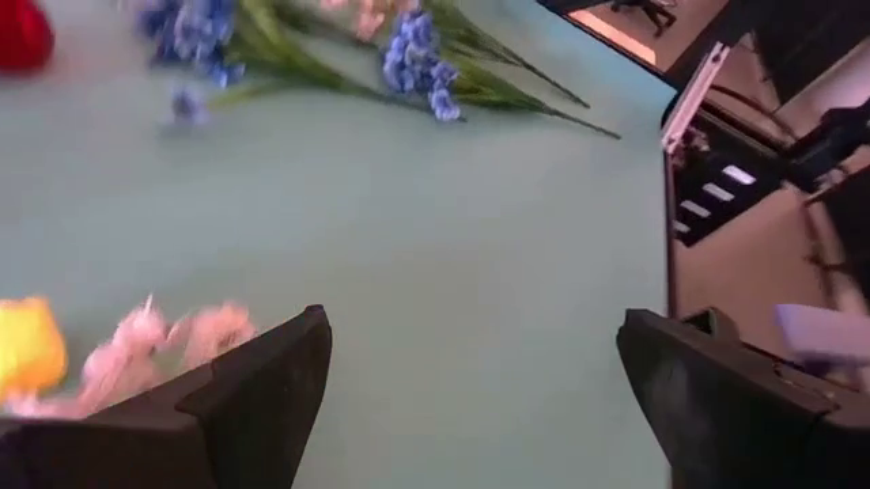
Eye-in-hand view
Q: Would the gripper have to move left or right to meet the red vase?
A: left
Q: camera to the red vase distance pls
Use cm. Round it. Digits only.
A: 28
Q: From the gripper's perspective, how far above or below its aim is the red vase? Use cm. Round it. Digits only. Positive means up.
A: 9
